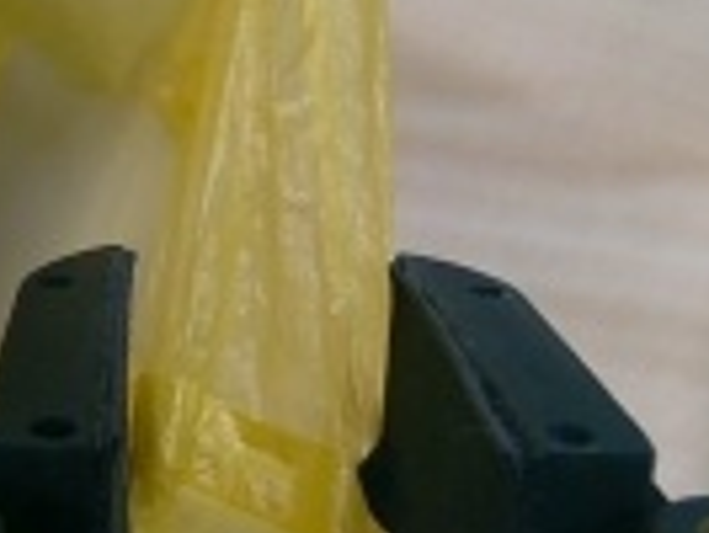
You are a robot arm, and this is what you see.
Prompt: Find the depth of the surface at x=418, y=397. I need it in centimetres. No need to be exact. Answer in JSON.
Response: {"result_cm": 9}

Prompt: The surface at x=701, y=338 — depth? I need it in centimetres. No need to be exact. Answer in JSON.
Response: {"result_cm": 19}

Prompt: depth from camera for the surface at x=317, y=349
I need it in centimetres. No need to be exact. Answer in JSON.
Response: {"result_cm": 10}

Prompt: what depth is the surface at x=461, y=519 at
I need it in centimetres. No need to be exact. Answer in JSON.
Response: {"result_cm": 8}

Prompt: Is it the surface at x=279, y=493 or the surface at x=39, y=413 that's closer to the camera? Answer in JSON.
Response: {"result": "surface at x=39, y=413"}

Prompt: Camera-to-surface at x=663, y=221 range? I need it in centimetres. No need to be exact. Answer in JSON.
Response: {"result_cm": 20}

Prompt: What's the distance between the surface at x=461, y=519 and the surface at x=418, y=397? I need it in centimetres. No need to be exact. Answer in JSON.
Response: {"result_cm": 1}

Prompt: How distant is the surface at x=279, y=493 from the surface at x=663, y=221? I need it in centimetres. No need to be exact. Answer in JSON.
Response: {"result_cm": 13}

